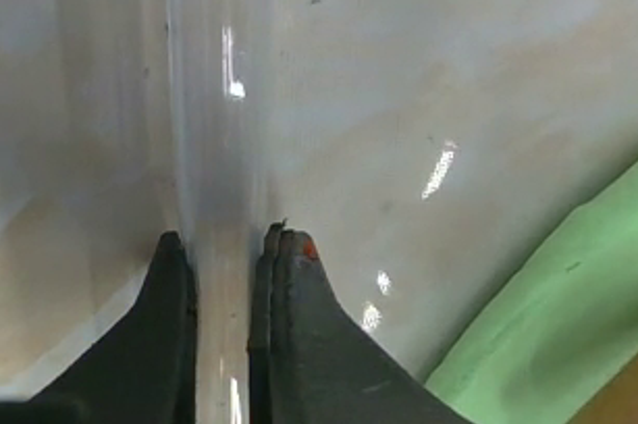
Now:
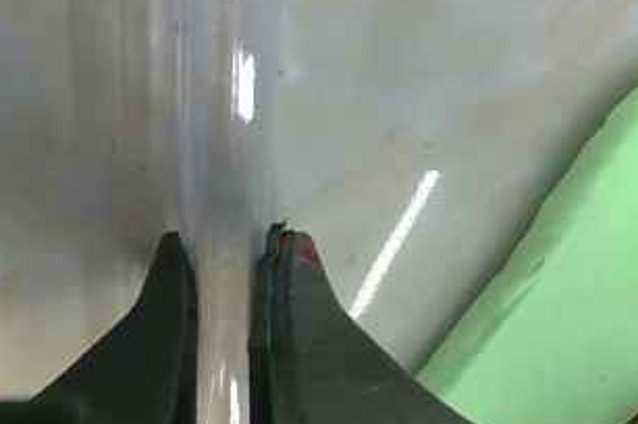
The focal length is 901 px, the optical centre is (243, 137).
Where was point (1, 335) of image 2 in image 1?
[29, 266]
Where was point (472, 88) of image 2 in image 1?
[512, 27]
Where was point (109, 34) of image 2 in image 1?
out of view
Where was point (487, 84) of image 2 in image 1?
[527, 24]
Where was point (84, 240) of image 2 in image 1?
[116, 167]
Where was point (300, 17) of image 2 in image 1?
out of view
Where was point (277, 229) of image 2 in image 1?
on the gripper
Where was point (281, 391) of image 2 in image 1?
on the gripper
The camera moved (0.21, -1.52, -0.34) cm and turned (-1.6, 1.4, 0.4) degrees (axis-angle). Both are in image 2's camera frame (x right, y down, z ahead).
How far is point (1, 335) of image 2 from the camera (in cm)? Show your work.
Same point in image 1: (29, 266)
Lens distortion: small
With the camera's turn undone = (29, 266) rotated by (1.6, -1.4, -0.4) degrees = (7, 243)
Parallax in y = 243 - 335 = -92 px
Pixels from centre = 243 - 137 = 106 px
Depth = (focal length * move down - pixels from centre * move ahead) / parallax = (901 * (-1.52) - 106 * (-0.34)) / (-92) = (-1369.52 - (-36.04)) / (-92) = -1333.48 / (-92) = 14.5 cm
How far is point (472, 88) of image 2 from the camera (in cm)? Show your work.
Same point in image 1: (512, 27)
Lens distortion: small
With the camera's turn undone = (512, 27) rotated by (1.6, -1.4, -0.4) degrees = (488, 0)
Parallax in y = 0 - 88 = -88 px
Pixels from centre = 0 - 137 = -137 px
Depth = (focal length * move down - pixels from centre * move ahead) / parallax = (901 * (-1.52) - (-137) * (-0.34)) / (-88) = (-1369.52 - 46.58) / (-88) = -1416.1 / (-88) = 16.1 cm
